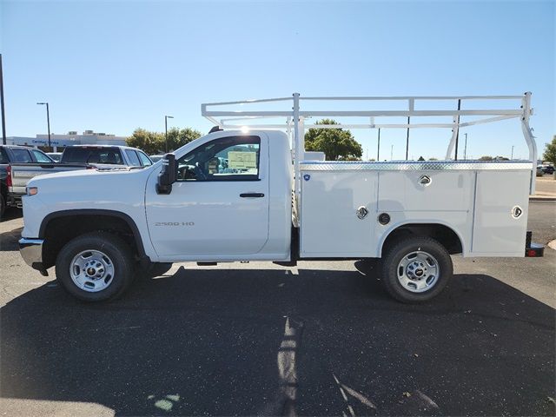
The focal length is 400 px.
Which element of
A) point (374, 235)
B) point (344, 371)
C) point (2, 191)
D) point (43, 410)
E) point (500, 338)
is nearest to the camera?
point (43, 410)

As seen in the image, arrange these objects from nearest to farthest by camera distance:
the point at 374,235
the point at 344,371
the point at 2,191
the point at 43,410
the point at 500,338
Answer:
the point at 43,410, the point at 344,371, the point at 500,338, the point at 374,235, the point at 2,191

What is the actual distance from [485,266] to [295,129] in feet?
13.9

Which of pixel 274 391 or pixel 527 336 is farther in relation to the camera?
pixel 527 336

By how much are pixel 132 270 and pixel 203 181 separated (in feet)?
4.56

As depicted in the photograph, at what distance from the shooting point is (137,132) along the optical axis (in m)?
61.6

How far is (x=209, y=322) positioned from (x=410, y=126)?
4113 millimetres

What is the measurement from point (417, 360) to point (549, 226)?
9217 millimetres

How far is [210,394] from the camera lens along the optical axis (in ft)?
9.75

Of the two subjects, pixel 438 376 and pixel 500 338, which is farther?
pixel 500 338

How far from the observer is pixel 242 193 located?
4.56m

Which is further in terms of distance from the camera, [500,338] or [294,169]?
[294,169]

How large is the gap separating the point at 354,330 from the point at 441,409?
131cm

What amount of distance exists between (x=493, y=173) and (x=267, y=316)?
119 inches

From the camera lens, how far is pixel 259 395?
296 centimetres

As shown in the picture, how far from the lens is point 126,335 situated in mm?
3941

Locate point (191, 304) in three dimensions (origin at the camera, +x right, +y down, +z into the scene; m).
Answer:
(-1.03, 1.15, 4.78)

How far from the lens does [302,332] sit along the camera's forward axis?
4.02 meters

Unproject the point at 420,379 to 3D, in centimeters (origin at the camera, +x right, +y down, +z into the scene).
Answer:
(114, 137, 320)

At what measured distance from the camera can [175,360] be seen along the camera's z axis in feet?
11.4

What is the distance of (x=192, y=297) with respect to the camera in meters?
5.02

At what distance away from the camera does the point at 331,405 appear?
9.37 ft

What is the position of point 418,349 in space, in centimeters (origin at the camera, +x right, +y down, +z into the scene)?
(129, 130, 369)
